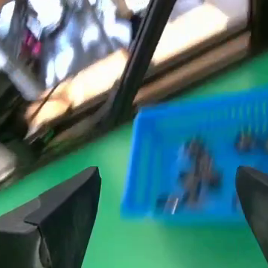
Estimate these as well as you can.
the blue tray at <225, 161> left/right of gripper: right
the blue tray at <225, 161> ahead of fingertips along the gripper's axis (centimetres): 10.7
